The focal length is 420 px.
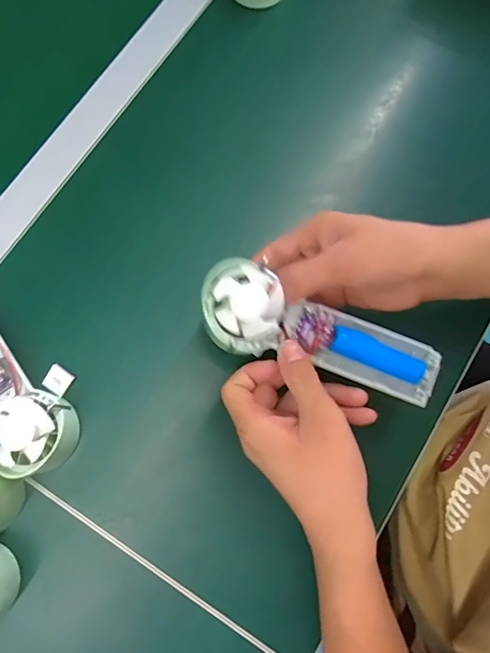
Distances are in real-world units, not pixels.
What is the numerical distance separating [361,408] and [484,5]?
504mm

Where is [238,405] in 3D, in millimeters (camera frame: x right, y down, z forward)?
(-6, 57, 290)

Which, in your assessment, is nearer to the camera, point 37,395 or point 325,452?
point 325,452

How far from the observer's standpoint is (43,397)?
0.988 feet

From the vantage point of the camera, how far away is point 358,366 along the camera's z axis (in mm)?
304

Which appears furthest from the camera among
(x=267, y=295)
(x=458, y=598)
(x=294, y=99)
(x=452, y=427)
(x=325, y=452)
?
(x=294, y=99)

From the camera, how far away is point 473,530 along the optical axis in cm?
33.3

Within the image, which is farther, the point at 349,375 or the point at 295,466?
the point at 349,375

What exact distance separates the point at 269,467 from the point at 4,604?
0.23m

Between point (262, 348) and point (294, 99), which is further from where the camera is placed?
point (294, 99)

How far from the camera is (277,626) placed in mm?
319

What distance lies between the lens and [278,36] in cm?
52.1

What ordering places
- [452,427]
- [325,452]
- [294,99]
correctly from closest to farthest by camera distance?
[325,452] < [452,427] < [294,99]

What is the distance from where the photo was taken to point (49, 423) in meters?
0.29

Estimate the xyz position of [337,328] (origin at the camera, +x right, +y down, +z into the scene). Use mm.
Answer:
(64, 3, 305)

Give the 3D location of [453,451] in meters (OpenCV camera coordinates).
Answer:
(0.172, 0.108, 0.366)

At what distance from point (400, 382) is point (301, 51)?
44.3 centimetres

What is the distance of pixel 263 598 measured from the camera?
327 millimetres

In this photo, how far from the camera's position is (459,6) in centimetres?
53.9

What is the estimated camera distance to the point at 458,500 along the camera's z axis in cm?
34.3

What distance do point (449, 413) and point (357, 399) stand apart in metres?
0.15

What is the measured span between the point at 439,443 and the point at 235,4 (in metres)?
0.50

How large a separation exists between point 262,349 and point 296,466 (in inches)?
3.27
